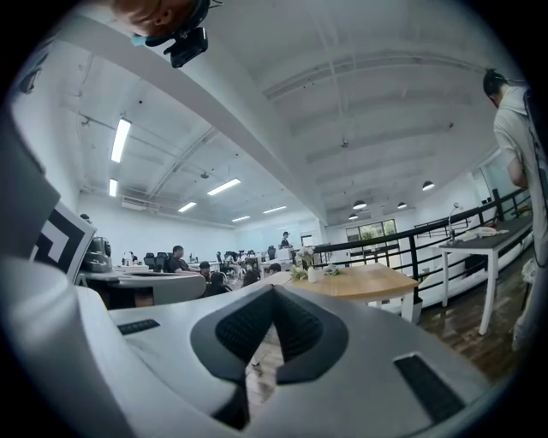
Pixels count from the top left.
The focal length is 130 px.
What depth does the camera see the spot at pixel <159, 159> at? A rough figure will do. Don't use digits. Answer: two hundred fifty-six centimetres
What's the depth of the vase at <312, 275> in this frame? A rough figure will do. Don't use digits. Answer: one hundred four centimetres
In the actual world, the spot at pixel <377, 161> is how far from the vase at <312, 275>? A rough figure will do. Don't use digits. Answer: five hundred seventeen centimetres
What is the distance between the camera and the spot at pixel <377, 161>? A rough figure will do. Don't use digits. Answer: three hundred eighty-four centimetres
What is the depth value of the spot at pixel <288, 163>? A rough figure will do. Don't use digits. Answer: two hundred twenty-three centimetres
